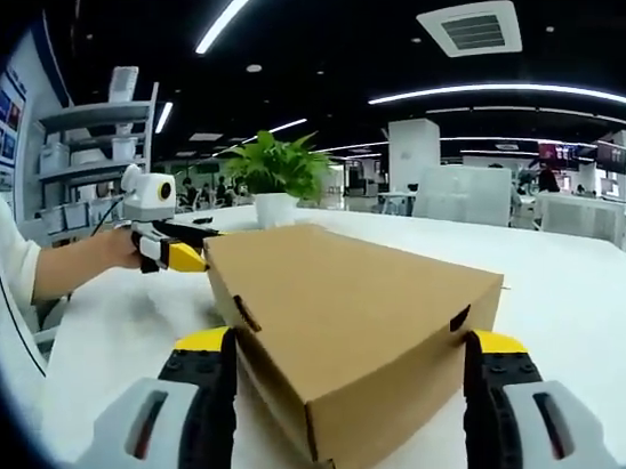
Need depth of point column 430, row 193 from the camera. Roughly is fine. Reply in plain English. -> The camera's distance to point column 430, row 193 comes out to 101cm.
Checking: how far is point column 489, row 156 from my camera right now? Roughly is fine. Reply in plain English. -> Along the camera's viewing axis, point column 489, row 156 is 430cm out.
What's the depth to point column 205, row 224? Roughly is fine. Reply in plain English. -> The depth of point column 205, row 224 is 102cm.
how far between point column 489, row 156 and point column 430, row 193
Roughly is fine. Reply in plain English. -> Point column 489, row 156 and point column 430, row 193 sit about 511cm from each other.
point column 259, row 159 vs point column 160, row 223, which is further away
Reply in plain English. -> Looking at point column 259, row 159 and point column 160, row 223, the one further back is point column 259, row 159.
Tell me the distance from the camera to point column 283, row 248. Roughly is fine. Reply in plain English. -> Looking through the camera, point column 283, row 248 is about 23cm away.
